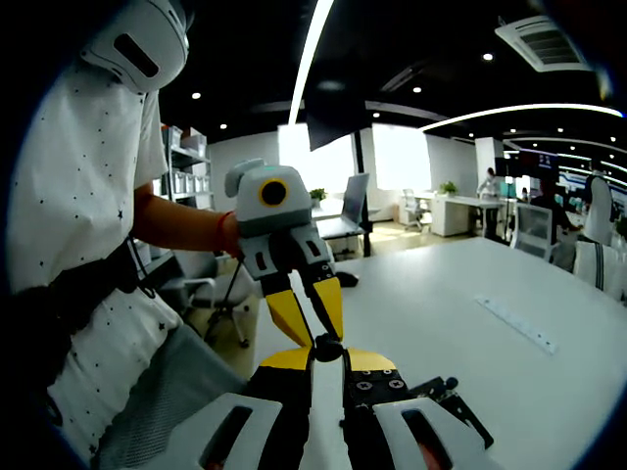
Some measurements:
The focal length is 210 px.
> how far away is point (x=225, y=225) from the camera in this shot
Report lengths in centimetres.
26.7
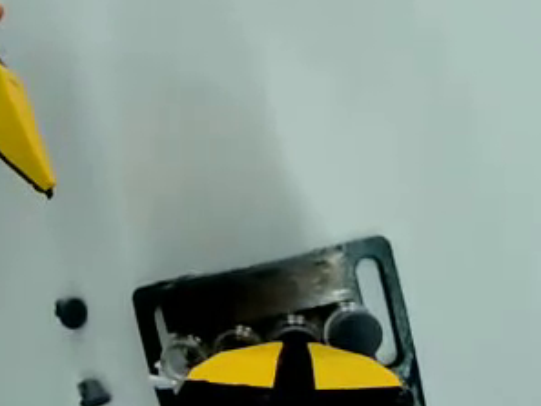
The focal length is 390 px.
> how far away is point (x=416, y=155) from the camera in this shot
Report lengths in centimetres.
19.9
